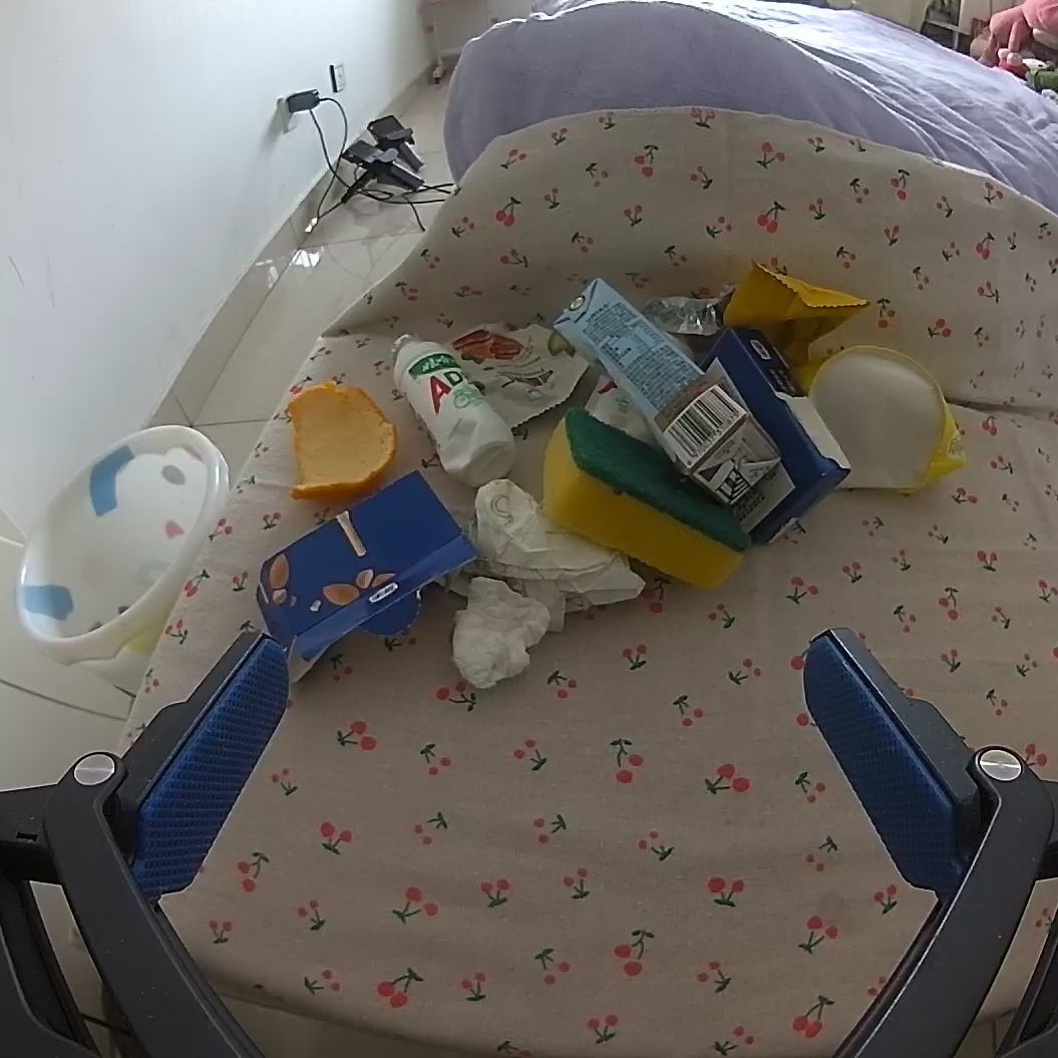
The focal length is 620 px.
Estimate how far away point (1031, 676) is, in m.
0.22
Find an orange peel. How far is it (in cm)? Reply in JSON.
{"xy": [341, 442], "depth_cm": 33.5}
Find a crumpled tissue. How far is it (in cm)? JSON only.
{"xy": [496, 628], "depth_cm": 25.1}
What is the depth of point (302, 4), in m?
1.15
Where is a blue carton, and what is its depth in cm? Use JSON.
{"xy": [366, 558], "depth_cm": 27.1}
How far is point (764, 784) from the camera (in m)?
0.21
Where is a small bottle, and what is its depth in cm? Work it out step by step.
Position in the image: (451, 407)
Endpoints: (424, 423), (480, 391)
Apparent size = √((480 − 424)² + (423 − 391)²) = 64 px
True size ≈ 3.4 cm
Distance from the camera = focal length × true size ÷ apparent size = 620 × 3.4 ÷ 64 = 32.9 cm
